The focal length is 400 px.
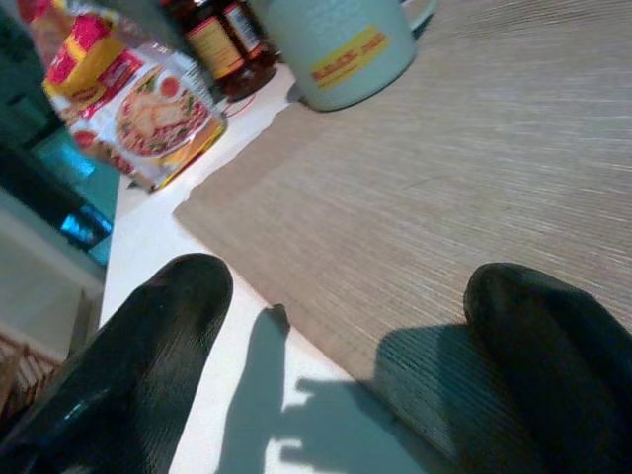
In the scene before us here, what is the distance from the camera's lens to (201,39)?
35.7 centimetres

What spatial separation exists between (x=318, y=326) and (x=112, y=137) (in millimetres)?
251

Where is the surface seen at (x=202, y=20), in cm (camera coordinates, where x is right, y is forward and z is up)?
(-10.2, 34.6, 18.8)

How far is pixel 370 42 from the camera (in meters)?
0.222

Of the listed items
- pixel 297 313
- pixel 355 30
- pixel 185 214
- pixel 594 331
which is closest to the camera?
pixel 594 331

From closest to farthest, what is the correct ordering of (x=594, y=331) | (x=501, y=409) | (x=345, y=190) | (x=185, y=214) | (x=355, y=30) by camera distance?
(x=594, y=331)
(x=501, y=409)
(x=345, y=190)
(x=355, y=30)
(x=185, y=214)

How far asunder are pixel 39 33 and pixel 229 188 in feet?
0.604

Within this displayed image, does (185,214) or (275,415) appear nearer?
(275,415)

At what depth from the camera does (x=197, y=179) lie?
0.981 feet

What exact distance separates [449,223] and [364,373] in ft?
0.185

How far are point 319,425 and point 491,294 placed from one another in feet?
0.184

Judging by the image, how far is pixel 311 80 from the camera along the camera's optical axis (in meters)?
0.240

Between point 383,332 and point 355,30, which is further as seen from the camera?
point 355,30

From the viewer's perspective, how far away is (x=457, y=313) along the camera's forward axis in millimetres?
109

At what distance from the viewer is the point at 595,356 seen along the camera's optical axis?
61mm

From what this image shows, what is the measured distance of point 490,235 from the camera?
12.2cm

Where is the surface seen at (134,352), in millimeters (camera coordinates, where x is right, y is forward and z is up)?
(-29, 62, -17)

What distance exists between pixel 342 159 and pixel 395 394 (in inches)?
5.02

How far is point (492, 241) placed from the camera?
0.119 m

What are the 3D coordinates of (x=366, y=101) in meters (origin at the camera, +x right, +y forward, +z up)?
(0.027, 0.236, 0.080)

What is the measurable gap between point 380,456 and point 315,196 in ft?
0.401

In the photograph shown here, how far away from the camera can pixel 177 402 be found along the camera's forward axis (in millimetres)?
76

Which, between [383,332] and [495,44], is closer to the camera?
[383,332]
